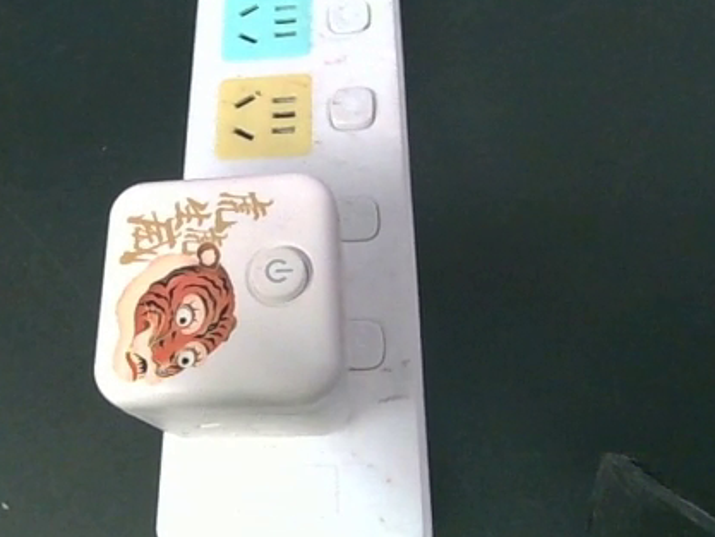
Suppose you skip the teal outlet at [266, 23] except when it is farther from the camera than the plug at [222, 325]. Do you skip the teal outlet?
No
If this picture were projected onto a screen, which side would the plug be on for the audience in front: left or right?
Left
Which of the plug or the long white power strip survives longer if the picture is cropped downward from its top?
The plug
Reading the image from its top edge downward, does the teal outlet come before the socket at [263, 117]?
Yes
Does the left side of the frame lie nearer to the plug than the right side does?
Yes
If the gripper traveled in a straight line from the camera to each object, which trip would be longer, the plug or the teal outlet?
The teal outlet
